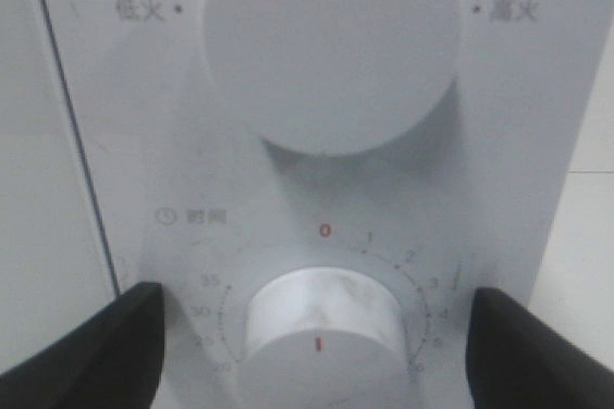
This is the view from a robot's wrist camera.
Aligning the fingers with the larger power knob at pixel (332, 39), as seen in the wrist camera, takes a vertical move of 6 centimeters up.
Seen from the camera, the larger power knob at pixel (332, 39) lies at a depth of 8 centimeters.
